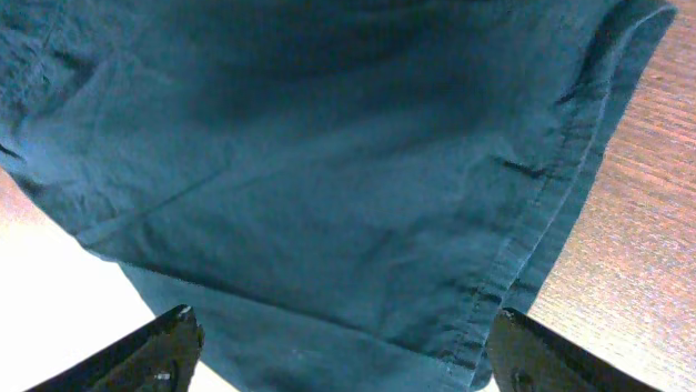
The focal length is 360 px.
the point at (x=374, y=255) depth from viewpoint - 0.221 metres
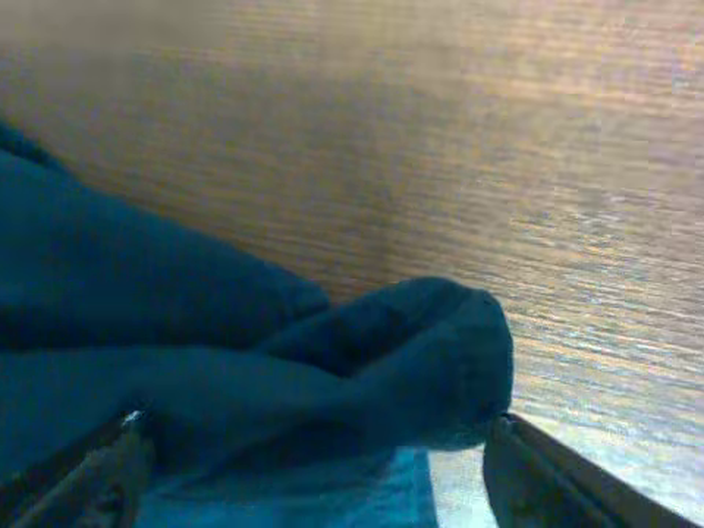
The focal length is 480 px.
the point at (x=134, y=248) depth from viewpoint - 0.147 metres
